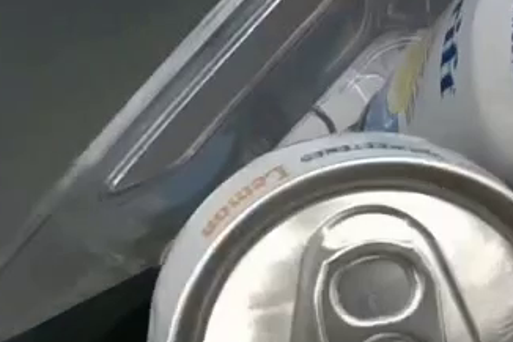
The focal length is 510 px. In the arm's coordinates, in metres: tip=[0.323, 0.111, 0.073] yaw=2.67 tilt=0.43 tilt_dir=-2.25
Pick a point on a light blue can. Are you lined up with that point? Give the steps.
Light blue can: at (381, 323)
Where the gripper would land: (355, 289)
Error right in the picture: about -0.004 m
Error up in the picture: about -0.001 m
Picture right, in the arm's axes = (cos(yaw), sin(yaw)) = (cos(2.67), sin(2.67)) = (-0.891, 0.454)
Picture up, in the arm's axes = (-sin(yaw), cos(yaw)) = (-0.454, -0.891)
Move = error right * picture right + error up * picture up = -0.004 * (-0.891, 0.454) + (-0.001) * (-0.454, -0.891) = (0.004, -0.001) m
Goal = tip + move = (0.323, 0.111) + (0.004, -0.001) = (0.327, 0.110) m
Distance to move = sqrt(0.004^2 + (-0.001)^2) = 0.004 m
Lined up (within 0.02 m)? 0.004 < 0.02, so yes
